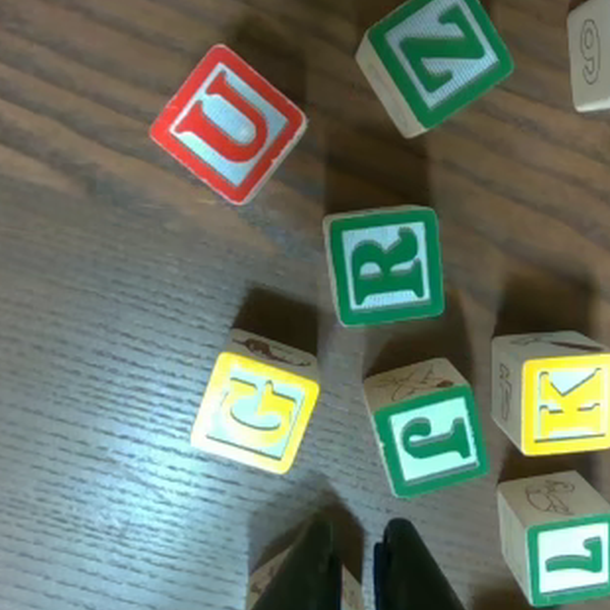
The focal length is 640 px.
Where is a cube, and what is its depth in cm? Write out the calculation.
Pixel: (559, 522)
Endpoints: (550, 476), (571, 601)
Span in pixels = sqrt((571 - 550)^2 + (601 - 476)^2) = 127 px
Actual span: about 4.0 cm
Depth = focal length * actual span / span in pixels = 640 * 4.0 / 127 = 20.2 cm
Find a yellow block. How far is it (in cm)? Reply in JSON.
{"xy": [573, 380], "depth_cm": 18.8}
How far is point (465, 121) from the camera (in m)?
0.199
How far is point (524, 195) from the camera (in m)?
0.205
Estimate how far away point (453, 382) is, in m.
0.187
